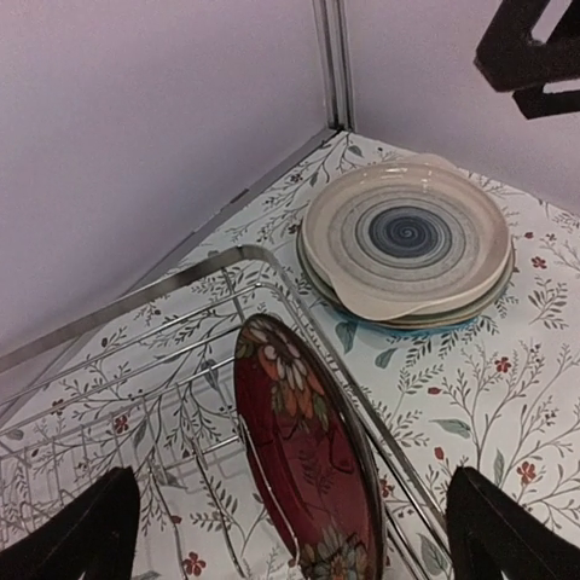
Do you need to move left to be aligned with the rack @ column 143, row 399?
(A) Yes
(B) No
(A)
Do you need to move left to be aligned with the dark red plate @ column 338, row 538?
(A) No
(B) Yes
(A)
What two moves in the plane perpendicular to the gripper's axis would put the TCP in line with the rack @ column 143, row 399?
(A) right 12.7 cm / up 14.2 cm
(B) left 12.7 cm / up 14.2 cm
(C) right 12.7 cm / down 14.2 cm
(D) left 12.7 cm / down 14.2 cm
(D)
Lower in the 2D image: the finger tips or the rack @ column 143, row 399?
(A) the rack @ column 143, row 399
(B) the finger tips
(B)
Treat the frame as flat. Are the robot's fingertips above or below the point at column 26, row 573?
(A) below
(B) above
(B)
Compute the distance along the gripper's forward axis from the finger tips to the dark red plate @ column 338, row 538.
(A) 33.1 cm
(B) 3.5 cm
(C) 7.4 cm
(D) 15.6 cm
(B)
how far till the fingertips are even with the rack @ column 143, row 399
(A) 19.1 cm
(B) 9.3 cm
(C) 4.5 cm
(A)
